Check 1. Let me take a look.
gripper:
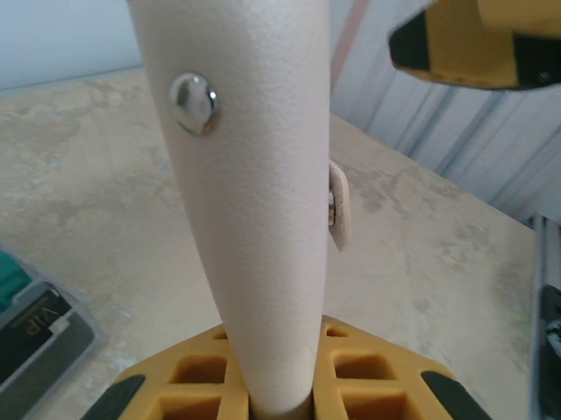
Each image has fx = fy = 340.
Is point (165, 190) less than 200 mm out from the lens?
no
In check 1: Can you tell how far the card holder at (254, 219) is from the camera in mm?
42
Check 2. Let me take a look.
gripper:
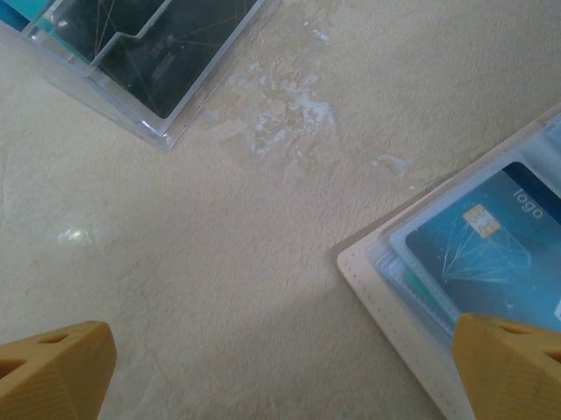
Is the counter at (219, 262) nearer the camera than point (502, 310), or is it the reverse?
point (502, 310)
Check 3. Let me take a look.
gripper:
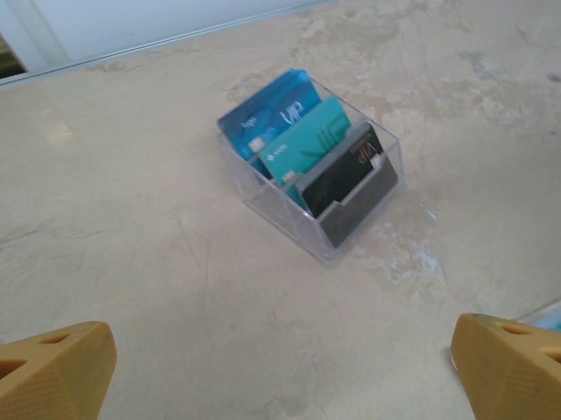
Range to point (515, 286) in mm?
241
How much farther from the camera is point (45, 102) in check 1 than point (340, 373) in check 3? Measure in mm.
247
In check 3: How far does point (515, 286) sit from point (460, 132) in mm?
156
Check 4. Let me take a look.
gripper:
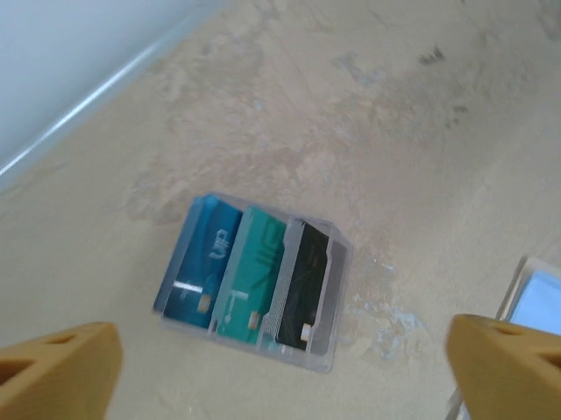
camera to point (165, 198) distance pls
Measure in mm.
340
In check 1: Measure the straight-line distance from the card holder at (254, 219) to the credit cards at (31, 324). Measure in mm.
253
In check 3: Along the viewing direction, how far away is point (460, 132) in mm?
328
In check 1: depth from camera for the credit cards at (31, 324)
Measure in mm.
223
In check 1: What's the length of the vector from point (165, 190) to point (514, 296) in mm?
465
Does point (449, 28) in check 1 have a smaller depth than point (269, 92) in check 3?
yes
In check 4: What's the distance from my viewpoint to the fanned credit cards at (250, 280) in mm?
243
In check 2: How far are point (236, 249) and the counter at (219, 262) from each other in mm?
9
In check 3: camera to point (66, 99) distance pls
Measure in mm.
408
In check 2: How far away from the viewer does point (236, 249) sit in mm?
148
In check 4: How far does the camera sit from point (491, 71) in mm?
356
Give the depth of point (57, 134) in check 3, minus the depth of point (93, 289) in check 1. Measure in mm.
76
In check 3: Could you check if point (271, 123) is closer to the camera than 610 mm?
yes
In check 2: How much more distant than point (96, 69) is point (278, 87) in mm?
26
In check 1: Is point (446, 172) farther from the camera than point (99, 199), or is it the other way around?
point (446, 172)
